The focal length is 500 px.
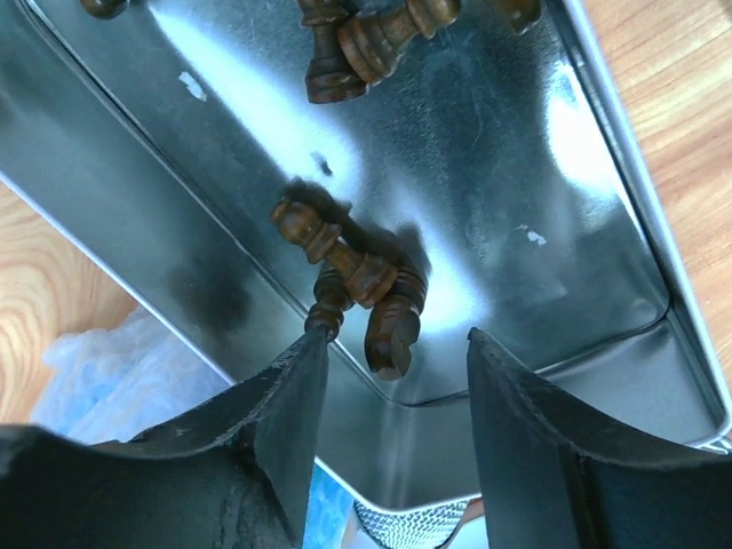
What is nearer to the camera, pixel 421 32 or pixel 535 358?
pixel 421 32

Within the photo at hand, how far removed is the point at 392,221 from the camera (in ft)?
0.514

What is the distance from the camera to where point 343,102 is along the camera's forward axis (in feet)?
0.449

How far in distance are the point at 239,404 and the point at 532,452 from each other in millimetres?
50

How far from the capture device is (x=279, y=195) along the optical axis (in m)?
0.158

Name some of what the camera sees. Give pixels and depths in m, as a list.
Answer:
- shiny rectangular metal tray (480, 149): 0.137 m

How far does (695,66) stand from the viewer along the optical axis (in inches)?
4.58

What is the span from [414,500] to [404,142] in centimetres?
11.7

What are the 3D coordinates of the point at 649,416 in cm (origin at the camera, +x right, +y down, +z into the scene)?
(8.1, 4.1, 13.6)

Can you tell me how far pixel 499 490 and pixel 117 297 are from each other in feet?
0.539

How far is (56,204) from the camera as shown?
0.119m

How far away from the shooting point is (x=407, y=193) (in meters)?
0.150

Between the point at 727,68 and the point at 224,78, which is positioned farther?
the point at 224,78

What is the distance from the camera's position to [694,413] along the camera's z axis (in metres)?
0.126

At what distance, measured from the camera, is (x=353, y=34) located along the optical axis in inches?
4.52

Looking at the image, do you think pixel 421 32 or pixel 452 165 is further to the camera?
pixel 452 165

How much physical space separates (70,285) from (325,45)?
0.146 meters

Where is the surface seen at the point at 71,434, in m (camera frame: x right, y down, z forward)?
(-0.089, 0.048, 0.155)
